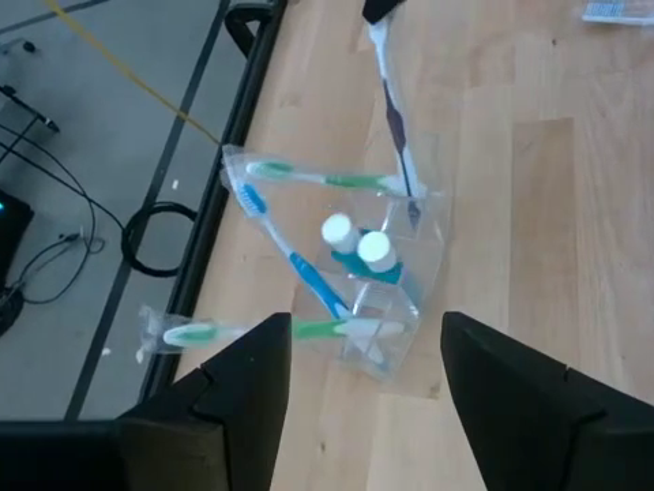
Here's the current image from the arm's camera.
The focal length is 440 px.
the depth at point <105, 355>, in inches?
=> 61.8 inches.
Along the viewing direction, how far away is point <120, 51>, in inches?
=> 96.6 inches.
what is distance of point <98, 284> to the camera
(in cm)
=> 173.6 centimeters.
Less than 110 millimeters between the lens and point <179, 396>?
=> Yes.
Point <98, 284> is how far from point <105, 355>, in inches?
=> 12.3 inches.
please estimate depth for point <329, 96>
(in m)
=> 0.503 meters.
